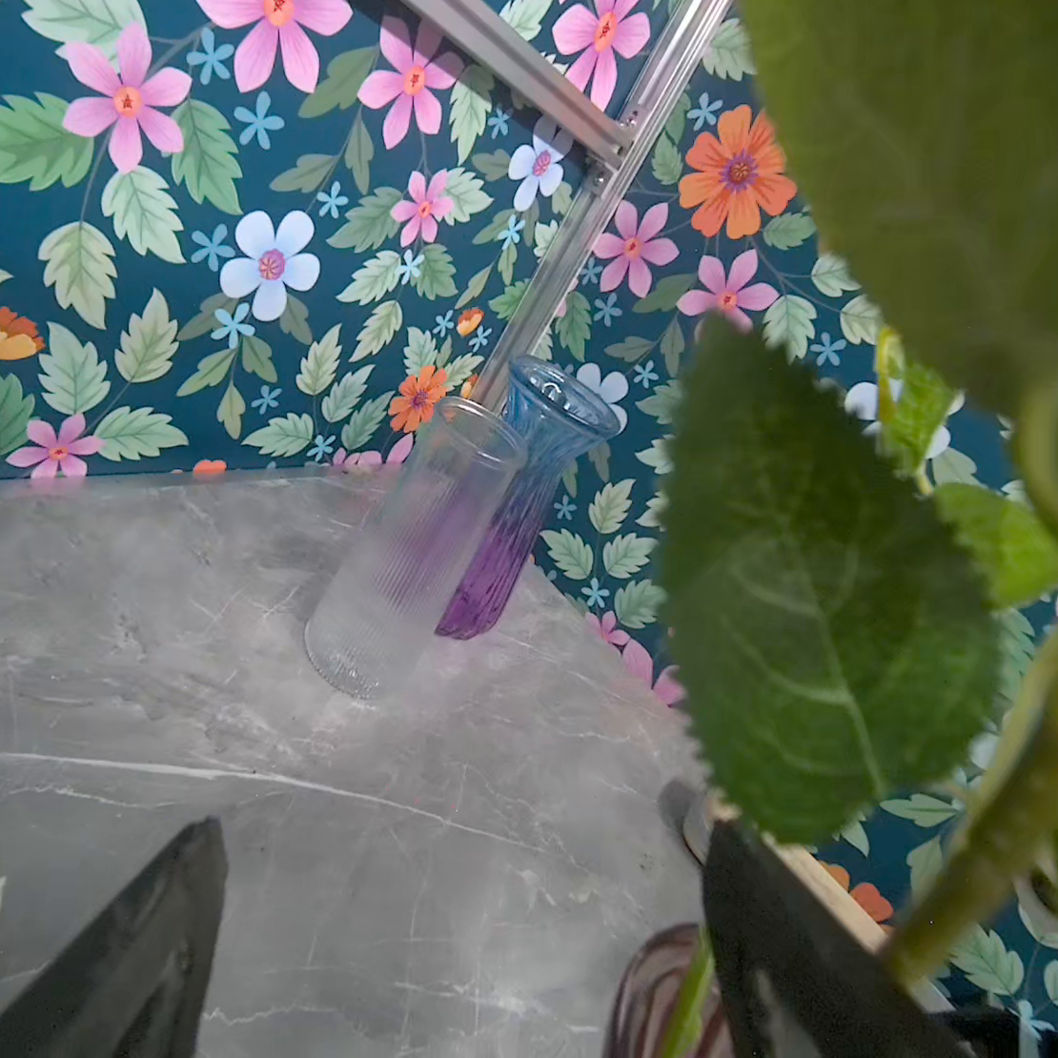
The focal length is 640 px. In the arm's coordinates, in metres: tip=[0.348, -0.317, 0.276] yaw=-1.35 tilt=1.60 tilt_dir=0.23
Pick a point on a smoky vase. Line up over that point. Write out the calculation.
Smoky vase: pixel (647, 989)
Going straight down, the gripper lands at: (466, 863)
Offset right in the image ~ 0.077 m
Offset up in the image ~ 0.028 m, after correcting for the viewing angle (in raw pixels, the point is below the landing spot)
Image right, in the arm's axes = (cos(yaw), sin(yaw)) = (cos(-1.35), sin(-1.35)) = (0.219, -0.976)
Image up, in the arm's axes = (-sin(yaw), cos(yaw)) = (0.976, 0.219)
Move = offset right * image right + offset up * image up = 0.077 * (0.219, -0.976) + 0.028 * (0.976, 0.219) = (0.044, -0.069) m
Target = tip + move = (0.348, -0.317) + (0.044, -0.069) = (0.392, -0.386) m
Distance to move = sqrt(0.044**2 + (-0.069)**2) = 0.082 m
Lined up before moving (within 0.02 m)? 0.082 >= 0.02, so no
